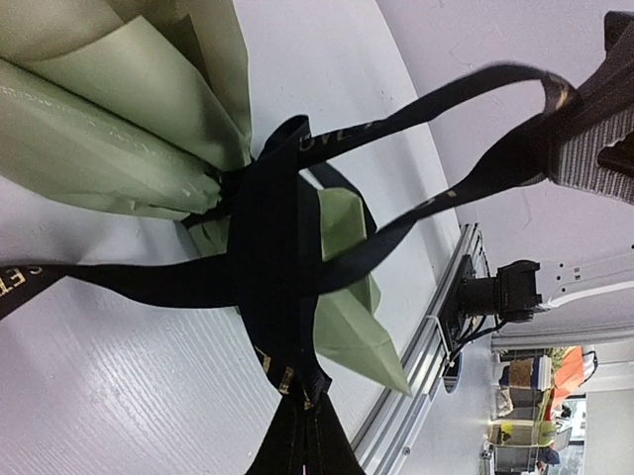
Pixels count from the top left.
Estimate how far from the lens the spot at pixel (x=322, y=101) is. Give it in centimetres. Tell me briefly.
Answer: 32.4 centimetres from the camera.
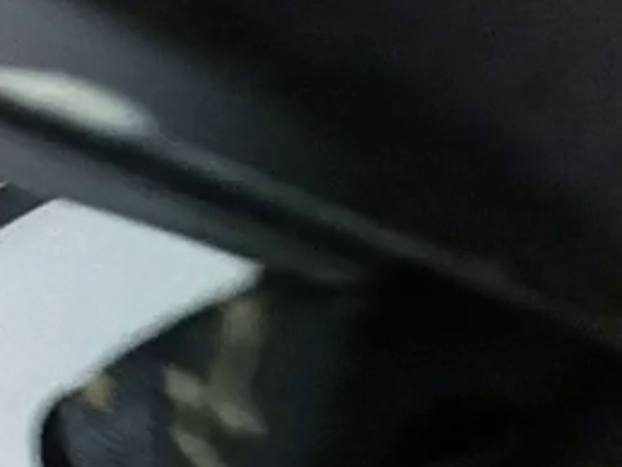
Estimate how far from the lens the spot at pixel (x=116, y=311) is. Give it in centimetres. Tell me briefly.
Answer: 15.6 centimetres from the camera.
